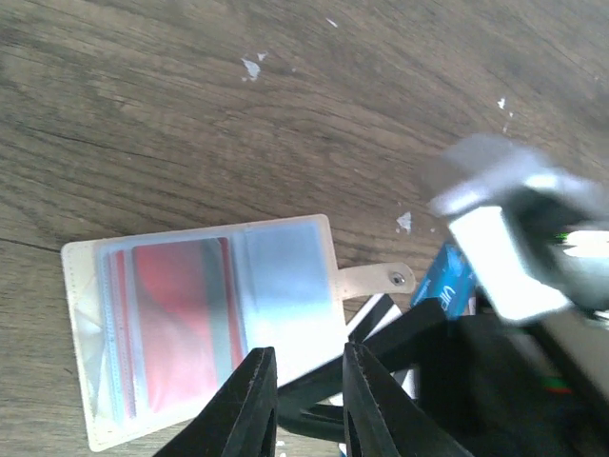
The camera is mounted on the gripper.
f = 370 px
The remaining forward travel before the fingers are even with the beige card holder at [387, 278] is 15.1 cm.
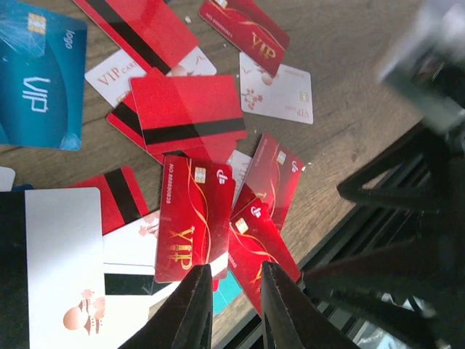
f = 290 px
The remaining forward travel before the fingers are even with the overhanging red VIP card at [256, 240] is 11.6 cm.
